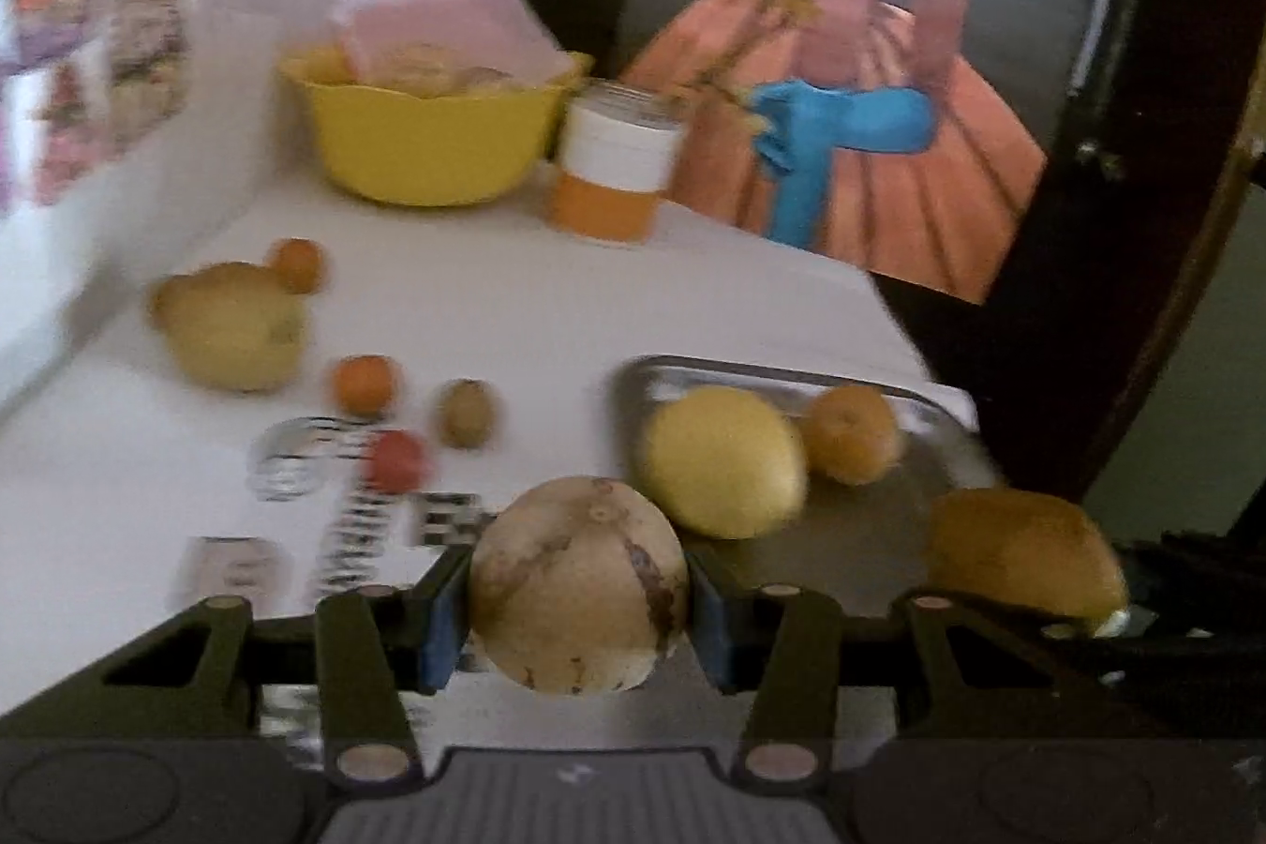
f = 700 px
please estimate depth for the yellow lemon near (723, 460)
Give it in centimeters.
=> 24.2 centimeters
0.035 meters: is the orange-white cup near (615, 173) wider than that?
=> yes
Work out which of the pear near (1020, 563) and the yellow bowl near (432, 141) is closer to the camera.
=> the pear
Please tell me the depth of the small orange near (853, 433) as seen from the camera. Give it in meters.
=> 0.290 meters
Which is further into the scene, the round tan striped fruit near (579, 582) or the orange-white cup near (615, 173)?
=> the orange-white cup
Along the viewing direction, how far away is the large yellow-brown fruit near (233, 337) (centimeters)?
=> 24.6 centimeters
